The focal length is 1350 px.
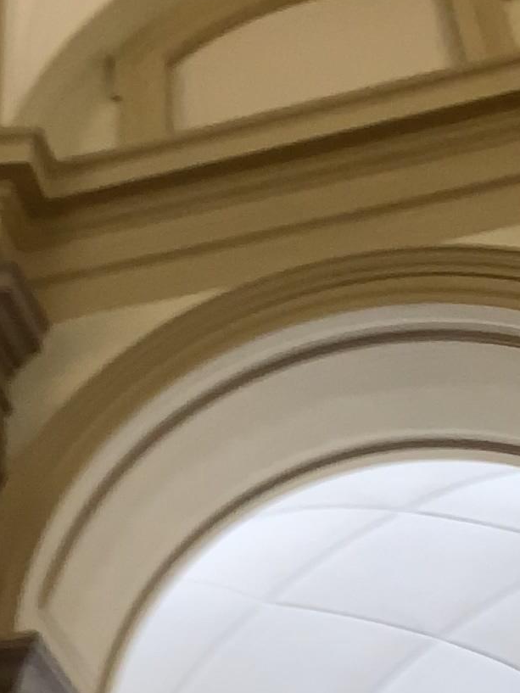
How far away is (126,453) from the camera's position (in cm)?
357

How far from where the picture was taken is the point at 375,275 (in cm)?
357

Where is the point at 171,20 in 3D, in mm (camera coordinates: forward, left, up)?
(4478, 290, 1057)

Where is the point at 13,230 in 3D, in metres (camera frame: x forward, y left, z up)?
(3.90, 0.71, 0.34)

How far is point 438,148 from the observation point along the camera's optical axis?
3.79m

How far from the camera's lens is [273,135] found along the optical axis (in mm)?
3872

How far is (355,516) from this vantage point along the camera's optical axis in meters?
4.71

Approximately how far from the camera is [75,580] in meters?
3.55

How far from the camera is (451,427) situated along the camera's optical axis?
3.81 m

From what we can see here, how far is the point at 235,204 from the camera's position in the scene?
12.6 feet

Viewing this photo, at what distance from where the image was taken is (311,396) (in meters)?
3.75

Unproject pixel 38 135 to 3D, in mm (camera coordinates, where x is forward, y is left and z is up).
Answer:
(4128, 675, 642)
